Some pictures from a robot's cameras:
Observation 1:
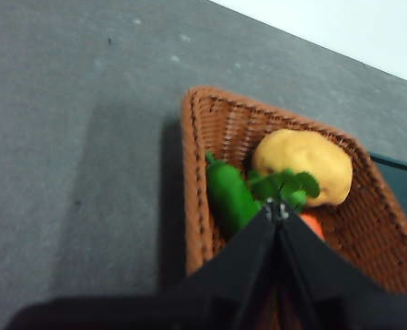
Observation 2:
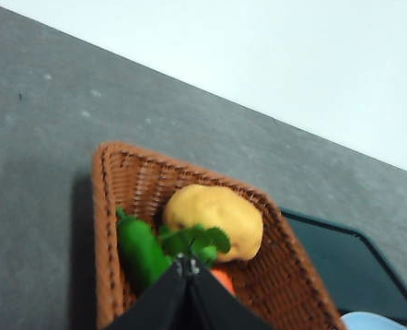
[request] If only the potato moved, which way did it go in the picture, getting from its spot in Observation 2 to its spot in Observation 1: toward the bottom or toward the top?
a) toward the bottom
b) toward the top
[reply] b
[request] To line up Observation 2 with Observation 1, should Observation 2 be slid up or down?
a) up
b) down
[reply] a
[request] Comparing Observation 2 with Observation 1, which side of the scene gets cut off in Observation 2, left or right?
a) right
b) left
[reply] b
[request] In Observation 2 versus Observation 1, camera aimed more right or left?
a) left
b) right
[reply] b
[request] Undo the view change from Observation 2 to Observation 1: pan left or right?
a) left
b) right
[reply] b
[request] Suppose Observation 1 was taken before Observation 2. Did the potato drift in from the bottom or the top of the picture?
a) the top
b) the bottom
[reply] a
